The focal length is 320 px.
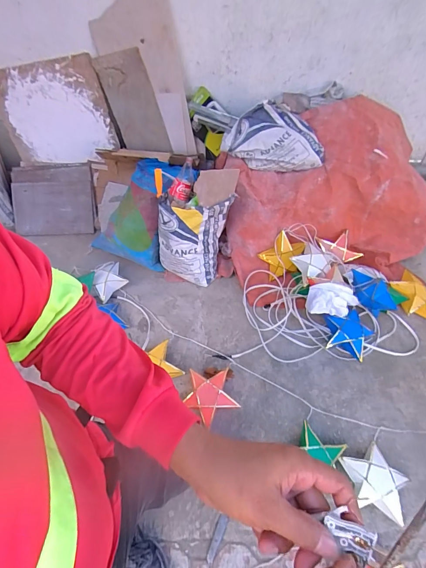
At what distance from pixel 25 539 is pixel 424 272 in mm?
2189

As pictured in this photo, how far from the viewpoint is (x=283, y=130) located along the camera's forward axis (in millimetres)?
1619

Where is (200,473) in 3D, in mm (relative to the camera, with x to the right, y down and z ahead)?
(-10, 152, 258)

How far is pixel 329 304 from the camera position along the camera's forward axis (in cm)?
149.8

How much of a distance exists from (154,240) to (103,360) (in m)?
1.463

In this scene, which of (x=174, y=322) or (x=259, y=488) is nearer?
(x=259, y=488)

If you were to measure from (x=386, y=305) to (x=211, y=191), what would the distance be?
96.5cm

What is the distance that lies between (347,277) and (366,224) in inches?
14.96

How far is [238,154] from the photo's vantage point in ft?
5.631

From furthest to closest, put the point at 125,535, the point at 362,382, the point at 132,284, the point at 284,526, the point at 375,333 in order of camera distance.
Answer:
1. the point at 132,284
2. the point at 375,333
3. the point at 362,382
4. the point at 125,535
5. the point at 284,526

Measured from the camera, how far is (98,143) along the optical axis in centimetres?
192.1

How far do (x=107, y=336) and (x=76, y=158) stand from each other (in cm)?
198.1

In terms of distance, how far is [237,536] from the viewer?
3.675ft

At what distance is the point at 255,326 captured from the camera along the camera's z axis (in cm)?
162.8

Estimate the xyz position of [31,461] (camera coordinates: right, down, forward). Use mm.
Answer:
(-121, 118, 215)

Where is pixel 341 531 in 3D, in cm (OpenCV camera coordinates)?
(10.0, 19.3, 25.1)

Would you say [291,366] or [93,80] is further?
[93,80]

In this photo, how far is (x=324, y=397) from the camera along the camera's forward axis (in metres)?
1.403

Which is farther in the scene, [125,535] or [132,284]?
[132,284]

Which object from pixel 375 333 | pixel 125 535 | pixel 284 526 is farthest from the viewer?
pixel 375 333

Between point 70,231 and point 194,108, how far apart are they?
3.430 feet

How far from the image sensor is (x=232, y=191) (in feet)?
5.150

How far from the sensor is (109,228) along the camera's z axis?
175.4cm
